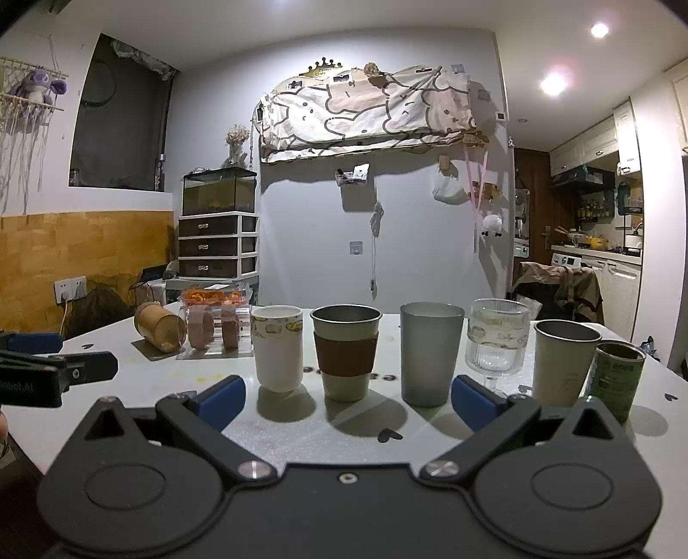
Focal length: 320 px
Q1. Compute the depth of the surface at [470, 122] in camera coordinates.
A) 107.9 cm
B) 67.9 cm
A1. A)

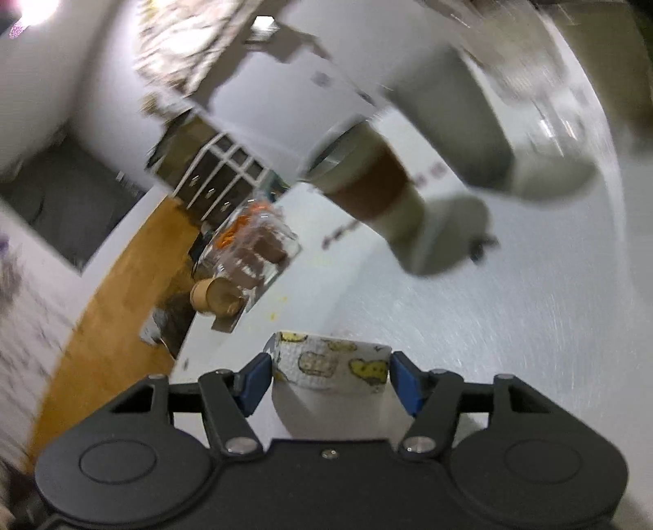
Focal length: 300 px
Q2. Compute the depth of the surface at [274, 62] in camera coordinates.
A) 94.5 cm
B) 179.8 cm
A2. A)

